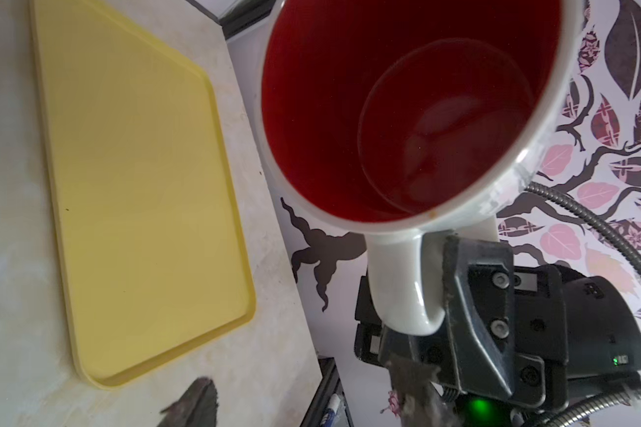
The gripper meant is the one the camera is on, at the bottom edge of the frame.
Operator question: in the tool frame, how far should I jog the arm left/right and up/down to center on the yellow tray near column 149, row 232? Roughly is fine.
17 cm left, 10 cm down
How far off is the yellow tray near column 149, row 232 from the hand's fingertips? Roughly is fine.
about 32 cm
